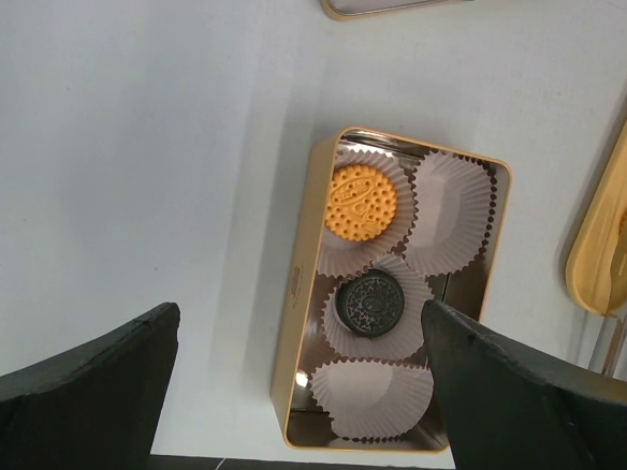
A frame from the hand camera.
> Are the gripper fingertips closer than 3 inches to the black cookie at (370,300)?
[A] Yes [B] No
[B]
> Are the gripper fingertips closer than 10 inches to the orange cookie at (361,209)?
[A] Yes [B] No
[A]
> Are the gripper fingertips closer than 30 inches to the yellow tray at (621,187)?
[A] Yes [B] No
[A]
